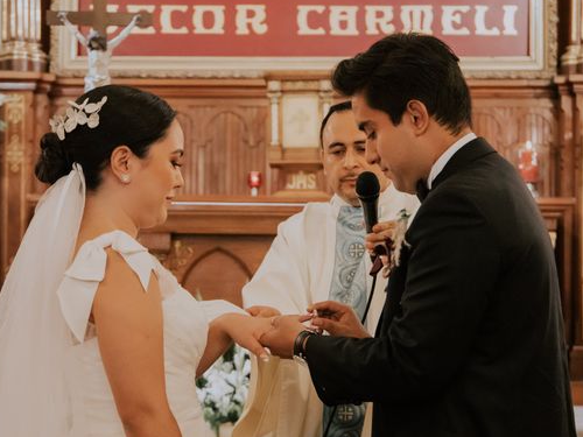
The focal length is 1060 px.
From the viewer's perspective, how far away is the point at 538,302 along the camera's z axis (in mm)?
2205

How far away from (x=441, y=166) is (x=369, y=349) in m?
0.43

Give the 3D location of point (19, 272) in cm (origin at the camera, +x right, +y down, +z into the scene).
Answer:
(-63, 12, 246)

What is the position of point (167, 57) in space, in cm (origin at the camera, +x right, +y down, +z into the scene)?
(-98, -127, 841)

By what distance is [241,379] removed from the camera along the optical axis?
472 centimetres

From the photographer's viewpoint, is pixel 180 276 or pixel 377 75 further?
pixel 180 276

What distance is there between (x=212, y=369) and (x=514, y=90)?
447cm

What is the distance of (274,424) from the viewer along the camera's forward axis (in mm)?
3528

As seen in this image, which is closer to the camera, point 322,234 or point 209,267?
point 322,234

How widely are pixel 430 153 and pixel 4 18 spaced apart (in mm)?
6466

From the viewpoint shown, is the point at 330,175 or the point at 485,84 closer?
the point at 330,175

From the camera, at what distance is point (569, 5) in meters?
8.20

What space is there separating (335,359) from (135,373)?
17.0 inches

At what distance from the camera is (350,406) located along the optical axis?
3658mm

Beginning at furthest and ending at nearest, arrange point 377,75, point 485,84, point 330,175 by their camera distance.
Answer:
point 485,84 → point 330,175 → point 377,75

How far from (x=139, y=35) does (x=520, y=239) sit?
6624 millimetres

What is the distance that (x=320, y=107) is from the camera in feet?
24.9

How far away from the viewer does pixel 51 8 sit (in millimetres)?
8328

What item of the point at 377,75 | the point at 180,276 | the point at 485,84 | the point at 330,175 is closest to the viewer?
the point at 377,75

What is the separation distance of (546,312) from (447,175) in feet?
1.17

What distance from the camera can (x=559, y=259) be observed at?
7.74 m

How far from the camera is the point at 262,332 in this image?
2687mm

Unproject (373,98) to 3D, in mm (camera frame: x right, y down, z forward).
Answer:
(181, -264, 2346)
